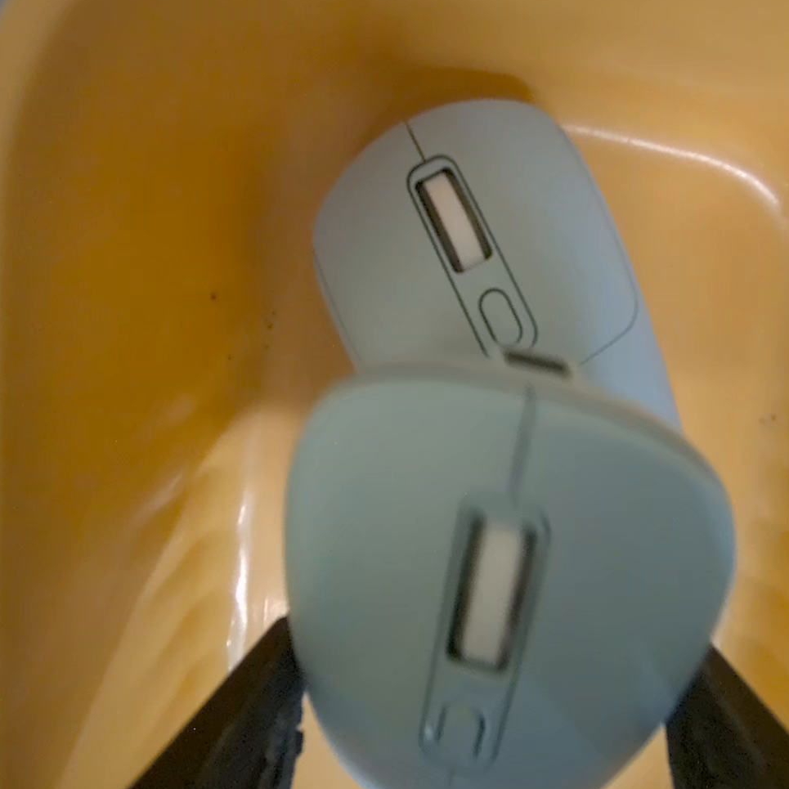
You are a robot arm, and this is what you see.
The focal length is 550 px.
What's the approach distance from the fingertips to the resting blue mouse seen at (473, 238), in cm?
3.4 centimetres
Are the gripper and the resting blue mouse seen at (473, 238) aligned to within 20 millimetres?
no
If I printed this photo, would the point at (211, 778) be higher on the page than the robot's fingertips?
no
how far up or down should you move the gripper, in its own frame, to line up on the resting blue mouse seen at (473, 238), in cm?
5.8 centimetres up
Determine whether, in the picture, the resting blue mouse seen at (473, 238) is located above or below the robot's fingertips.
above
